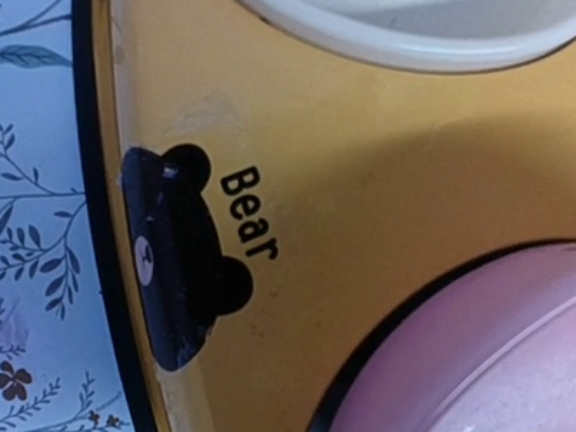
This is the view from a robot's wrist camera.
Q: Give me the direct distance from the spot at <333, 273> to the spot at <409, 95>.
1. 4.2 centimeters
2. 1.0 centimeters
3. 0.5 centimeters
4. 2.0 centimeters
A: 1
Q: From the viewpoint of this shot, is the spot at <386, 43> under 20 centimeters away?
1. Yes
2. No
A: 1
Q: How far from the camera would you say the spot at <490, 252> is?
1. 19.6 centimeters
2. 5.1 centimeters
3. 10.0 centimeters
4. 2.6 centimeters
A: 3
Q: Give me the direct distance from the spot at <490, 252> to the spot at <6, 6>.
1. 9.7 centimeters
2. 18.4 centimeters
3. 5.1 centimeters
A: 2
Q: Give me the depth of the spot at <6, 6>.
1. 32.9 centimeters
2. 15.5 centimeters
3. 7.3 centimeters
A: 2
